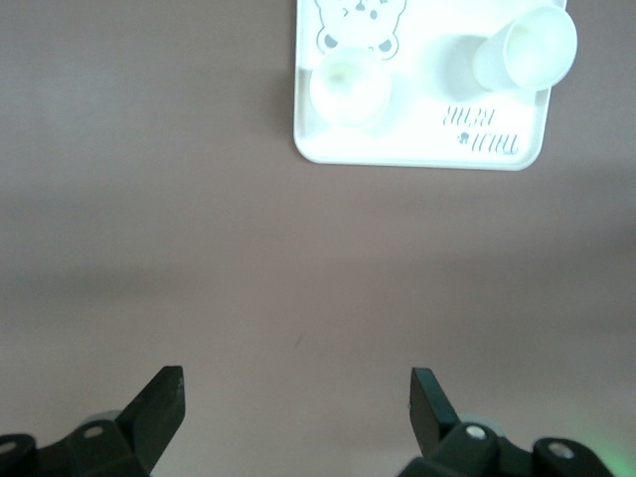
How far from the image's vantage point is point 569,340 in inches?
22.36

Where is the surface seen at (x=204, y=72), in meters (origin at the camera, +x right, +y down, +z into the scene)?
(-0.128, -0.187, 0.418)

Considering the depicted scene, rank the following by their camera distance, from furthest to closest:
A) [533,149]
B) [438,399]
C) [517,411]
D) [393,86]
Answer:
[517,411]
[533,149]
[393,86]
[438,399]

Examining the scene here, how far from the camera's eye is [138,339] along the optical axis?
0.480m

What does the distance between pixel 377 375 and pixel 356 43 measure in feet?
1.397

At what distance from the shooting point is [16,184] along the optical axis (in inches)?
16.49

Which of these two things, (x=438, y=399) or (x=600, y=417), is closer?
(x=438, y=399)

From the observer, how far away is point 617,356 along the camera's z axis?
58.7 centimetres

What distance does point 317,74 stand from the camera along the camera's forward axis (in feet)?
1.419

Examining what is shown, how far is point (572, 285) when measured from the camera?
21.51 inches

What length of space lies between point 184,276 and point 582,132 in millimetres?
539

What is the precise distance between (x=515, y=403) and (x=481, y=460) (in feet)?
1.912

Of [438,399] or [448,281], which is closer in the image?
[438,399]

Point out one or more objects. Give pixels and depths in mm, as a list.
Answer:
- tray (418, 149): 471 mm

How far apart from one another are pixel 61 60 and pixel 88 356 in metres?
0.342

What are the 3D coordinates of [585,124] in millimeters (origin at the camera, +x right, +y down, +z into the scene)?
(342, -152, 493)

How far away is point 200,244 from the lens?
462mm

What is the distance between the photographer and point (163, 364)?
0.492m
